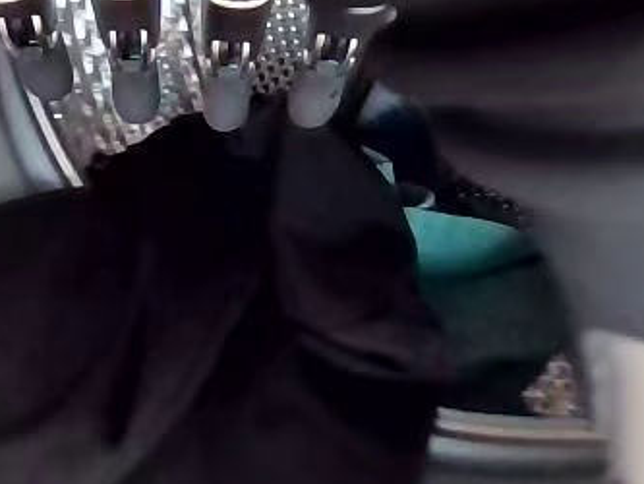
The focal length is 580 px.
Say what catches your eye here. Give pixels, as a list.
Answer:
- black garment (149, 368)

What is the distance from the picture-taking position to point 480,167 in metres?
0.067

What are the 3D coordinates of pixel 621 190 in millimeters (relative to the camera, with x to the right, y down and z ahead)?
(27, -5, 58)

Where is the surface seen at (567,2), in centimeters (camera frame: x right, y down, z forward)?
(2.0, -2.0, 5.0)

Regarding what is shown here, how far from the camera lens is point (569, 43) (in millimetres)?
51

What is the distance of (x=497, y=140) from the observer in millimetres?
63

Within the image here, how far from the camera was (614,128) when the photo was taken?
0.182 ft

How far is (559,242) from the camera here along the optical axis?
0.231 ft

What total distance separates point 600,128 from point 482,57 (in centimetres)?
1.2

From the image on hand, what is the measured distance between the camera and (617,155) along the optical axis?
5.7 centimetres

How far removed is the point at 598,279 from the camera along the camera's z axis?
7.3 cm

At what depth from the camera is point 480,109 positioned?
6.1 cm
